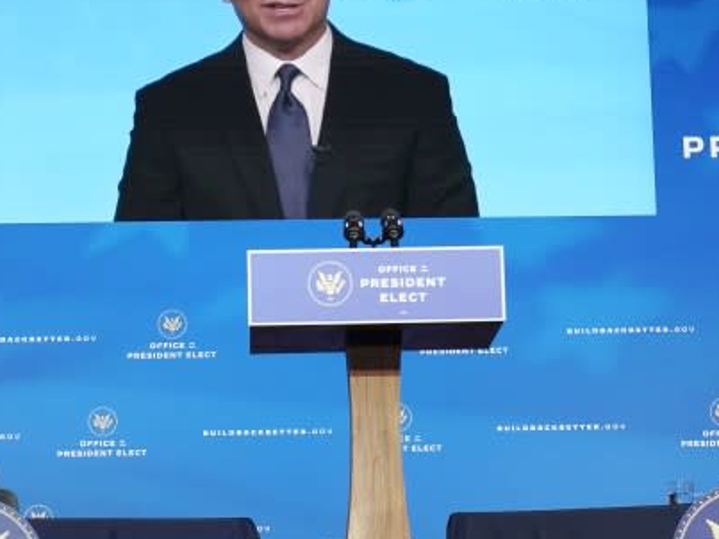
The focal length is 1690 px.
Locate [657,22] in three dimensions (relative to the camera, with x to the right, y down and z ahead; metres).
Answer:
(1.21, -1.00, 6.91)

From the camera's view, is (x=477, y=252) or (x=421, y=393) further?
(x=421, y=393)

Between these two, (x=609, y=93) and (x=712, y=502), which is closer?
(x=712, y=502)

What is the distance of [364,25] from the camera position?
6.87 meters

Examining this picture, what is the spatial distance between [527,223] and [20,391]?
211cm

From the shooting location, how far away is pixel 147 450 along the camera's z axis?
259 inches

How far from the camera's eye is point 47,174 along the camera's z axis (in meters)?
6.64

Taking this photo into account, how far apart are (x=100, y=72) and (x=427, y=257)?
3.22 m

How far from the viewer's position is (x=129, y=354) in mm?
6633

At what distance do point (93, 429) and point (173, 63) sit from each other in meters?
1.50

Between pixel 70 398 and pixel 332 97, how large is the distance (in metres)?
1.60

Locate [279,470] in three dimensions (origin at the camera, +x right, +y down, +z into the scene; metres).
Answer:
(-0.31, 0.79, 6.60)

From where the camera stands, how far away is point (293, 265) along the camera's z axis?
385cm

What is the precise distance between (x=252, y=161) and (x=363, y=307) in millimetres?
3017

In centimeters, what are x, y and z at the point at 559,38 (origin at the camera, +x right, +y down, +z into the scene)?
(80, -93, 686)

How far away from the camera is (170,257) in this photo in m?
6.69

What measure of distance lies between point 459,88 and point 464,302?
10.2 feet

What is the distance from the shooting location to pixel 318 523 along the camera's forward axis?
658 cm

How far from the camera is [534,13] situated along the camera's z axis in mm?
6868

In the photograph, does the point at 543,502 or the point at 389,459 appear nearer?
the point at 389,459

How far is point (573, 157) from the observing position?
6.78 m
